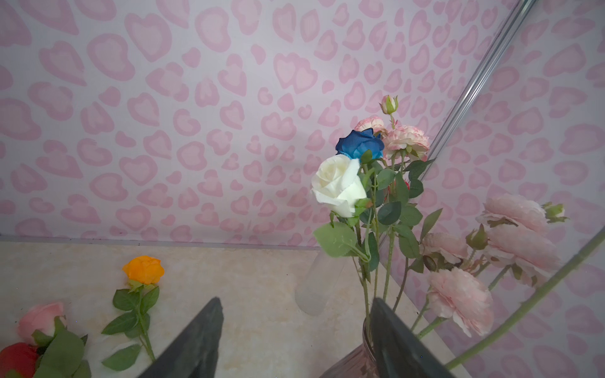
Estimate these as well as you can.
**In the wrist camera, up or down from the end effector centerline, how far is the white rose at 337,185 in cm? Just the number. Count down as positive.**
-0.5

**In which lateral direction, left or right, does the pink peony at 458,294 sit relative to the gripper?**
right

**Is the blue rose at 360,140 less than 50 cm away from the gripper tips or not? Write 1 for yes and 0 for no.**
1

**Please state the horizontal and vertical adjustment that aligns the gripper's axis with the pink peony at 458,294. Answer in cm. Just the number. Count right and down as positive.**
[+20.6, +13.8]

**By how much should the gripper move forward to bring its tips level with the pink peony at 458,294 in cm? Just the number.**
11.5

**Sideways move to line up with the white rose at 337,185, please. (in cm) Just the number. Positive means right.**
+4.0

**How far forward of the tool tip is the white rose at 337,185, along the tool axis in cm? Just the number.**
10.8

